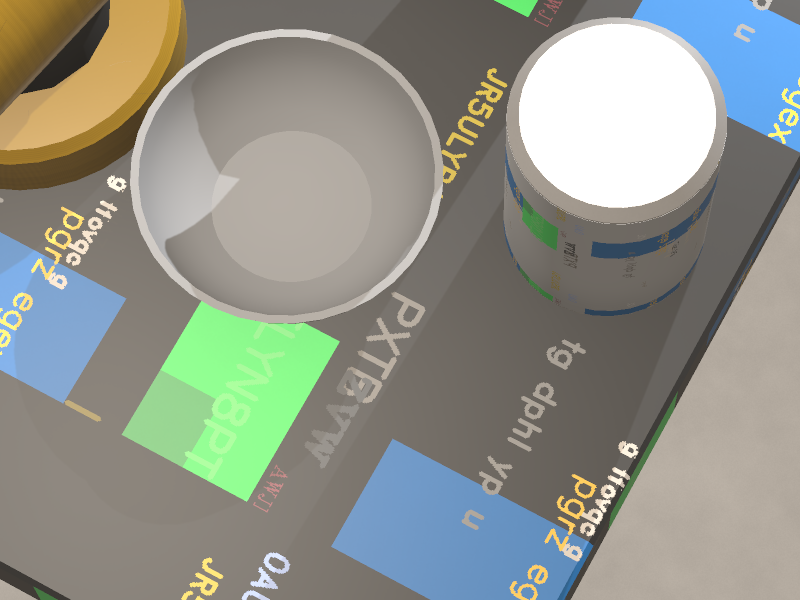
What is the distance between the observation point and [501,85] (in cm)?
120.1

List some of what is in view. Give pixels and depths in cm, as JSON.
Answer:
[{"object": "bowl", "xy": [286, 176], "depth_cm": 118.7}]

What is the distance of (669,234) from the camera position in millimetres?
1097

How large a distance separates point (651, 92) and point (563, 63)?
0.031 meters

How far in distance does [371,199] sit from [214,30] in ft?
0.299

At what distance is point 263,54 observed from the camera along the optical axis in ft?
3.854

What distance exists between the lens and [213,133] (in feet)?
3.887

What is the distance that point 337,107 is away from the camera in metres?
1.186

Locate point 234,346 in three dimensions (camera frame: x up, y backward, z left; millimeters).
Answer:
(-17, -1172, 60)

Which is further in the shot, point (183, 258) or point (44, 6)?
point (183, 258)

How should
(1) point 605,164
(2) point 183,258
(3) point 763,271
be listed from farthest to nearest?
1. (3) point 763,271
2. (2) point 183,258
3. (1) point 605,164

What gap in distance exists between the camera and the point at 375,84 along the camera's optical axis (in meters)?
1.172

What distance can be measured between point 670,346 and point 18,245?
0.792ft

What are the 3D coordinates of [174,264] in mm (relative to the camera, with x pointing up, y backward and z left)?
(13, -1149, 80)

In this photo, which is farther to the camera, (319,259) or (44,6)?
(319,259)

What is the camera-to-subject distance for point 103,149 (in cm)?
117.4

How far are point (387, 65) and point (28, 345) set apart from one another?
0.543 feet

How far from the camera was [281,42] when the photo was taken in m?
1.171
